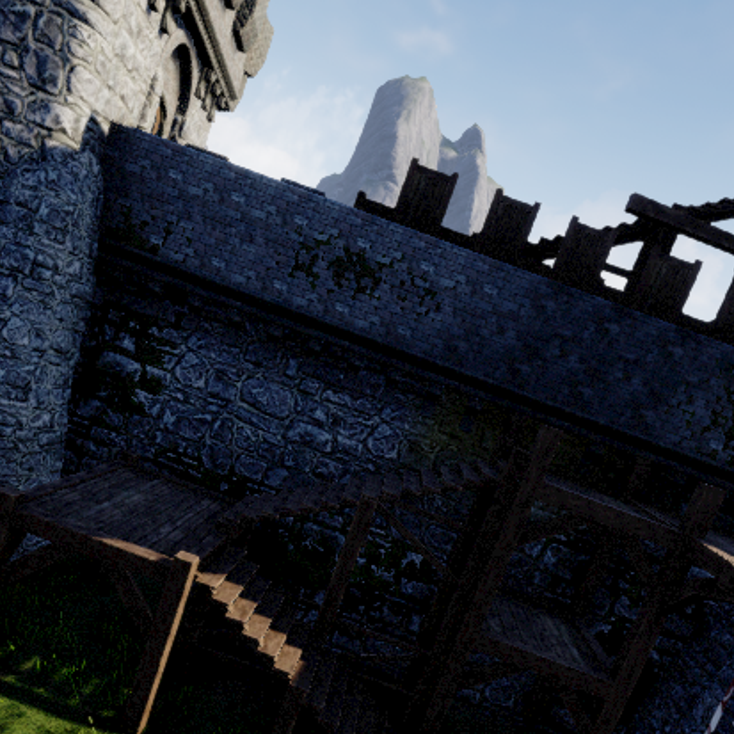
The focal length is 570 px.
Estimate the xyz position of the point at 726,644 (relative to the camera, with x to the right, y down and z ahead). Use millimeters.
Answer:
(7977, 6184, 11754)

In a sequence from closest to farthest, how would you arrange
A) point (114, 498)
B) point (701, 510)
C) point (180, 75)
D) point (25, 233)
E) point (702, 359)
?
point (701, 510)
point (114, 498)
point (25, 233)
point (702, 359)
point (180, 75)

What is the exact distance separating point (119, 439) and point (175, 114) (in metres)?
10.2

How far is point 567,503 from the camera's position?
9849mm

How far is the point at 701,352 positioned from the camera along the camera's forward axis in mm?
12655

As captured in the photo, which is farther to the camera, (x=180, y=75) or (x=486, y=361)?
(x=180, y=75)

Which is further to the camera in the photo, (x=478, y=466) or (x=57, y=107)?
(x=57, y=107)

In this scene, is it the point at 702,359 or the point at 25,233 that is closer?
the point at 25,233

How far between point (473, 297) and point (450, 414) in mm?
2759

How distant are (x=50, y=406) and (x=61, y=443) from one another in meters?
1.41

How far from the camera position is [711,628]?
12.6 meters

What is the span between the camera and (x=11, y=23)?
1195 cm

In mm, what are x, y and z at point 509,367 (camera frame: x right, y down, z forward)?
(3230, 94, 12977)

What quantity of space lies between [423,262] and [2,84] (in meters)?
8.93

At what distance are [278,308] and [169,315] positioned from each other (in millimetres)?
2813

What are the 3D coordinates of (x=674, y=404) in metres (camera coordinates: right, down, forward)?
(6.92, 0.92, 12.69)

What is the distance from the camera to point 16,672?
909 cm

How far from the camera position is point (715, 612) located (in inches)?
506

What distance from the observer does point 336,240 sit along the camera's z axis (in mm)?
13286

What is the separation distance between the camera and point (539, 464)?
988cm

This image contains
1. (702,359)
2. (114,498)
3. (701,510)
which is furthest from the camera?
(702,359)

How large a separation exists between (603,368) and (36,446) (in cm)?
1262

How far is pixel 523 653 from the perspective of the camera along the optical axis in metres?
9.89
